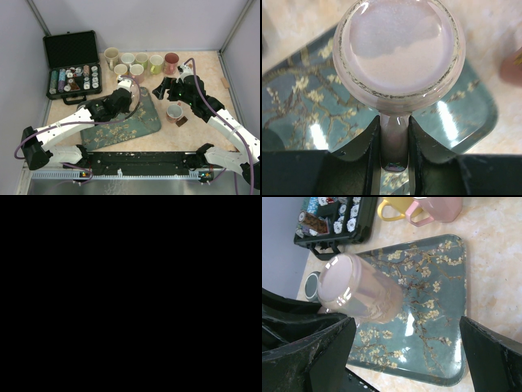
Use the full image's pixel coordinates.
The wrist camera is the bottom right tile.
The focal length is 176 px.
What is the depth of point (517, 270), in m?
0.31
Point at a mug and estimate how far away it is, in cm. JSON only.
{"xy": [362, 296], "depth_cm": 22.9}
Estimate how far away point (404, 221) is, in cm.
46.0
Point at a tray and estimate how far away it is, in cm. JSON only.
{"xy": [435, 298], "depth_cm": 37.9}
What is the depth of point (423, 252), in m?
0.41
